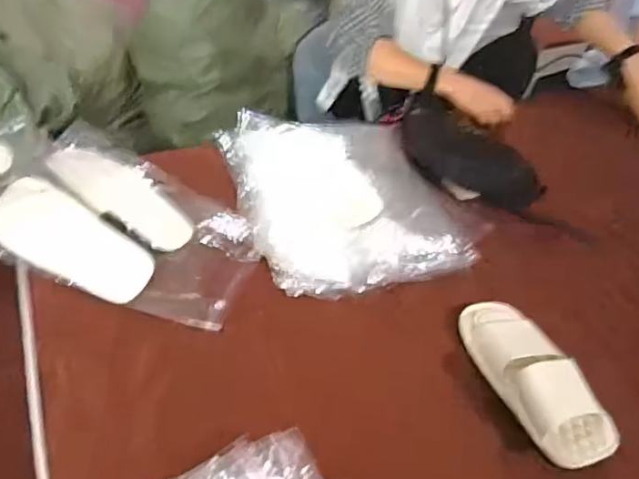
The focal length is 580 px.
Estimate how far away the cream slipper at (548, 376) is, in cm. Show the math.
Opposite edges: (478, 303), (599, 461)
Physical size across the view ≈ 26.1 cm
Size in pixels = √((599 − 478)² + (461 − 303)²) = 199 px
Distance from the camera = focal length × physical size ÷ size in pixels = 580 × 26.1 ÷ 199 = 76.1 cm
